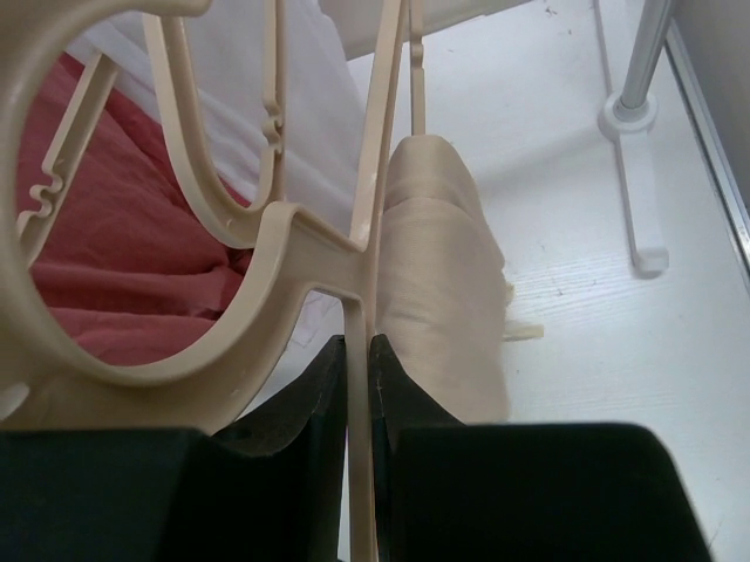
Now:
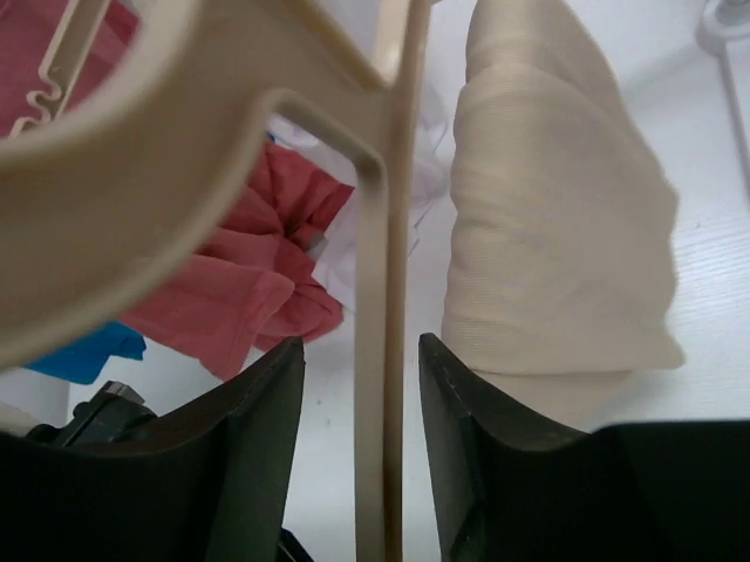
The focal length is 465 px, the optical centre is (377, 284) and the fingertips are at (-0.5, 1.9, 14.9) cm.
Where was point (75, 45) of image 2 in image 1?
[77, 136]
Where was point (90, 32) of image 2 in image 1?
[91, 122]
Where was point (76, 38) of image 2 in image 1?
[79, 129]
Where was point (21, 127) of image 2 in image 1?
[27, 219]
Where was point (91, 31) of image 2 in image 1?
[92, 121]
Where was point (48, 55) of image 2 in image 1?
[53, 148]
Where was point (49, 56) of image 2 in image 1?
[54, 150]
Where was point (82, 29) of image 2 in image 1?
[84, 121]
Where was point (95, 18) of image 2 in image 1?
[96, 109]
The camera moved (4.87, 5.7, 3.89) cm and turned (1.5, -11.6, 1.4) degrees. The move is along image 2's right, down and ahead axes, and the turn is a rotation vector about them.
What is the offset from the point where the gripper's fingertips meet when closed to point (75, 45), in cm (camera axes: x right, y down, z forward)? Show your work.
Same point in image 1: (77, 136)
Lens distortion: small
Without the rotation = (77, 136) rotated by (-1.5, 11.6, -1.4) degrees = (195, 169)
Disparity in y = 169 - 45 = 124 px
Pixels from centre = 169 - 284 = -115 px
Depth = (focal length × move down - pixels from centre × move ahead) / disparity = (465 × 5.7 - (-115) × 3.89) / 124 = (2650.5 - (-447.35)) / 124 = 3097.85 / 124 = 25.0 cm
Right of the camera ≈ -16.5 cm
Down from the camera ≈ -13.1 cm
From the fingertips = (right, down, depth) - fingertips = (-16.5, -13.1, 25.0) - (-0.5, 1.9, 14.9) = (-16.0, -15.0, 10.1) cm
Between the fingers? no
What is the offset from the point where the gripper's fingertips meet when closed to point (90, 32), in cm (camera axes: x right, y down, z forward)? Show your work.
Same point in image 1: (91, 122)
Lens distortion: small
Without the rotation = (91, 122) rotated by (-1.5, 11.6, -1.4) degrees = (206, 155)
Disparity in y = 155 - 32 = 123 px
Pixels from centre = 155 - 284 = -129 px
Depth = (focal length × move down - pixels from centre × move ahead) / disparity = (465 × 5.7 - (-129) × 3.89) / 123 = (2650.5 - (-501.81)) / 123 = 3152.31 / 123 = 25.6 cm
Right of the camera ≈ -16.0 cm
Down from the camera ≈ -14.1 cm
From the fingertips = (right, down, depth) - fingertips = (-16.0, -14.1, 25.6) - (-0.5, 1.9, 14.9) = (-15.5, -16.0, 10.7) cm
Between the fingers? no
